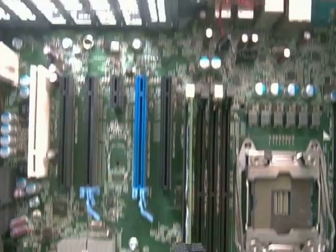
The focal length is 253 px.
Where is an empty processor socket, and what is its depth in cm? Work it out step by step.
Pixel: (281, 202)
Opposite edges: (235, 202), (322, 202)
Apparent size = 322 - 235 = 87 px
Physical size ≈ 7.1 cm
Depth = focal length × physical size / apparent size = 253 × 7.1 / 87 = 20.6 cm
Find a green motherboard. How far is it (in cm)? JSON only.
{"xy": [118, 167], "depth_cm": 20.8}
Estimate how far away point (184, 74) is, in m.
0.21
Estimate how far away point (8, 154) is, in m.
0.20
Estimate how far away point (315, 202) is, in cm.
20.6
